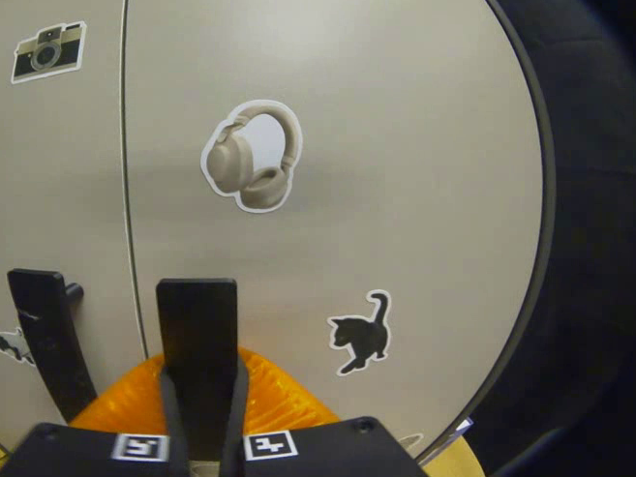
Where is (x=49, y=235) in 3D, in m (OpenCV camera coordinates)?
(-0.125, 0.001, 0.107)

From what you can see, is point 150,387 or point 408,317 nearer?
point 150,387

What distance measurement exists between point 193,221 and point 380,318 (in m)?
0.114

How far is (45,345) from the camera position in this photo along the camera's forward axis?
0.089 metres

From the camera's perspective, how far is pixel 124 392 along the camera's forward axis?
0.294ft

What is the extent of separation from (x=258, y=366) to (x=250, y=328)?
24 millimetres

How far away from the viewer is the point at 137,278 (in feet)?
0.407

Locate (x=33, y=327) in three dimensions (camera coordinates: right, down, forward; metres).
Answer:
(-0.115, 0.050, 0.086)

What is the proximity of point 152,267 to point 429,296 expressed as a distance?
0.149 m

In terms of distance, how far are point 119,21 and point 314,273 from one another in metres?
0.173

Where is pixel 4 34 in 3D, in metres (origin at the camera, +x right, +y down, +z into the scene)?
(-0.164, -0.139, 0.068)

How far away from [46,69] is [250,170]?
0.407ft

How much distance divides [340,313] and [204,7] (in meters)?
0.187

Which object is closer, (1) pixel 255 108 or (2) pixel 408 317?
(1) pixel 255 108

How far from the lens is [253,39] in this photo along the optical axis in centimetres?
11.6

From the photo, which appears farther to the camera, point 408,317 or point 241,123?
point 408,317

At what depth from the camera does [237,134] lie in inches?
4.85

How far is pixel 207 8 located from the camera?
10.6 cm

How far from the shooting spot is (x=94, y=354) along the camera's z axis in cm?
12.6

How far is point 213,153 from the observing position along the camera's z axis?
0.399ft

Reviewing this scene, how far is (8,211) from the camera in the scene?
9.7cm
